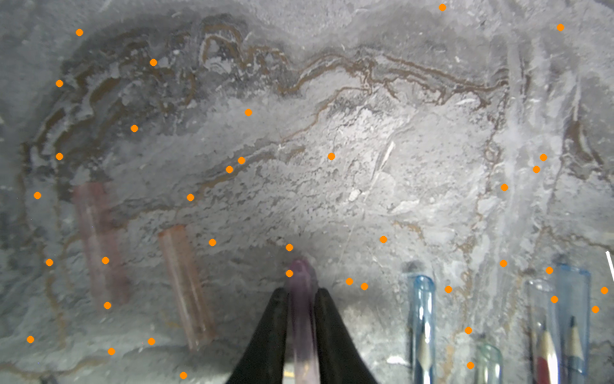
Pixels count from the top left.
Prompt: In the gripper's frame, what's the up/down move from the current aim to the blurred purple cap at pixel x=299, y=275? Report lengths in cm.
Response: Up by 1.0 centimetres

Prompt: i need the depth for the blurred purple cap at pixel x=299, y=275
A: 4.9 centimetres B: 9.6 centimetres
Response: B

